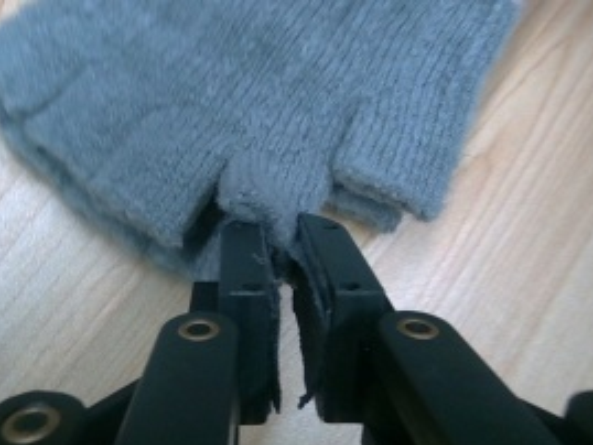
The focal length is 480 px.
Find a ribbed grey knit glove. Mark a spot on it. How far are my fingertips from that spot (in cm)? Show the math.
Where the fingertips would meet: pixel (289, 273), depth ≈ 11.2 cm
Ribbed grey knit glove: pixel (274, 106), depth ≈ 11.4 cm
Forward = object depth − fingertip depth = 11.4 − 11.2 = 0.2 cm
Right of the fingertips ≈ -0.3 cm
Down from the fingertips ≈ -4.0 cm
Distance = √(forward² + right² + down²) = √(0.2² + (-0.3)² + (-4.0)²) = 4.0 cm
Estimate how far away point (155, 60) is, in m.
0.113
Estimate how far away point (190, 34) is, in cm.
11.6
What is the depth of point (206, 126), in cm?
11.0
